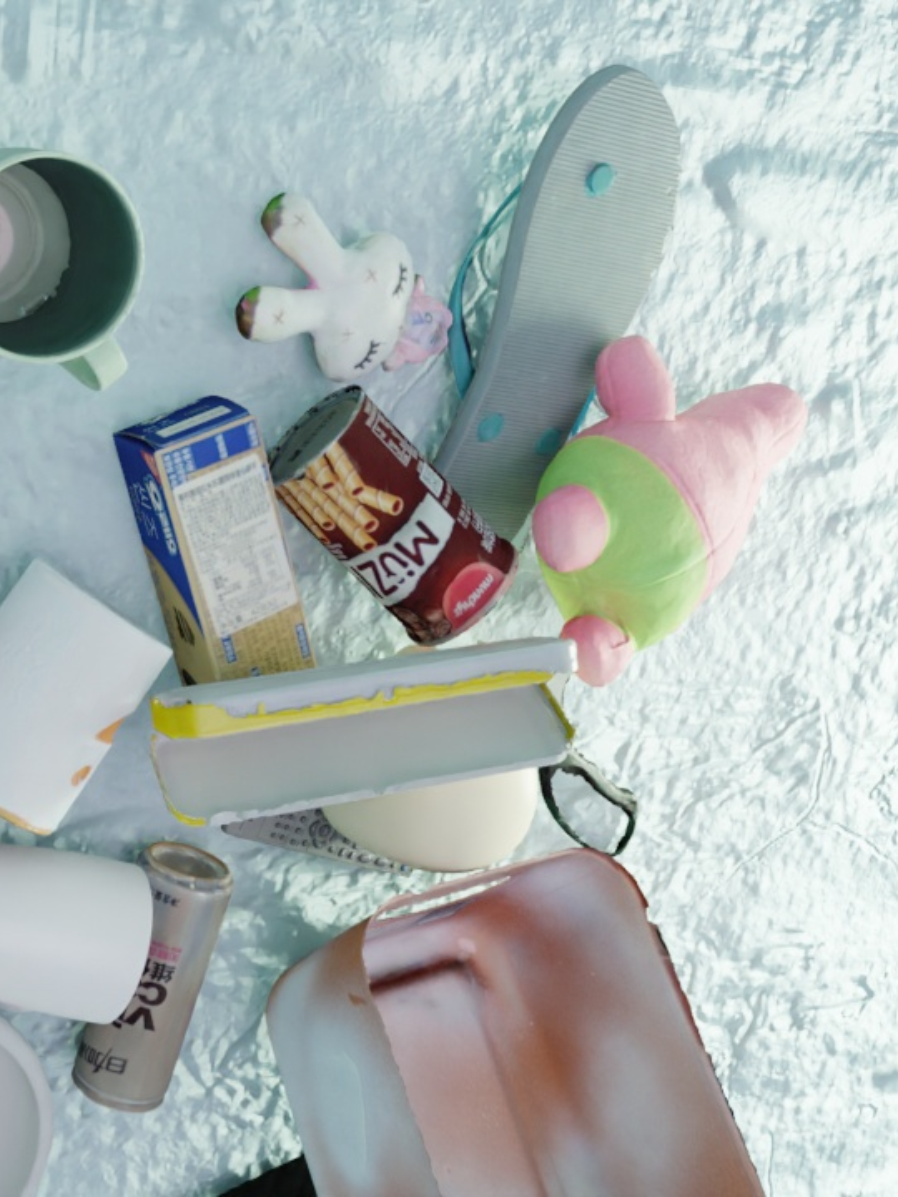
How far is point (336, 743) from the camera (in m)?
0.701
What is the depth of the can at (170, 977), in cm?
81.2
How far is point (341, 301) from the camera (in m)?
0.732
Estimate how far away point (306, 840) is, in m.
0.851
